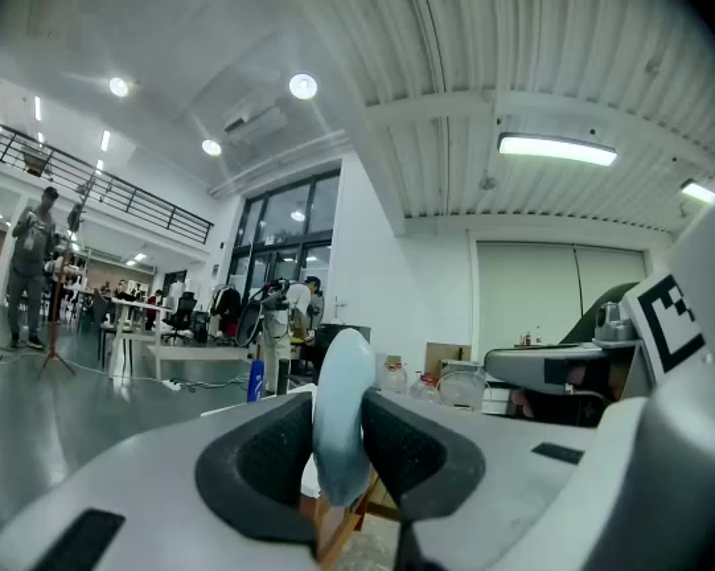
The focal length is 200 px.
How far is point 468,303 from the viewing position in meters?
2.678

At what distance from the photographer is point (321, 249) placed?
417.4 cm

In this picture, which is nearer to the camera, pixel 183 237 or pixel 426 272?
pixel 426 272

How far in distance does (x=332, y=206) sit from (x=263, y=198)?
2501mm

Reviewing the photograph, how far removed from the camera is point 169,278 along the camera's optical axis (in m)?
5.909

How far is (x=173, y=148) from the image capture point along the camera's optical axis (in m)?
3.562

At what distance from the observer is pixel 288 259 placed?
443.1cm

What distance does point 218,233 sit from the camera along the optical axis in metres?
5.263

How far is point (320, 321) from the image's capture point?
3306mm

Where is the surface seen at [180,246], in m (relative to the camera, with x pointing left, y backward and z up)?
(5.077, -4.471, 1.206)

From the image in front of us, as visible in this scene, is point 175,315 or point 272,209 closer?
point 175,315

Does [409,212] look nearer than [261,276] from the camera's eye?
Yes

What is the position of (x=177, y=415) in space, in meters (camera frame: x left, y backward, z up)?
(1.282, -0.938, -0.943)

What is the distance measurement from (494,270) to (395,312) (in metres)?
1.635

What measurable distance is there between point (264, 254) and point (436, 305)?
13.465 ft

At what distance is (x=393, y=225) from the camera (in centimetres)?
301.1

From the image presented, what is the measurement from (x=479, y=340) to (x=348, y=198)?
10.976 feet
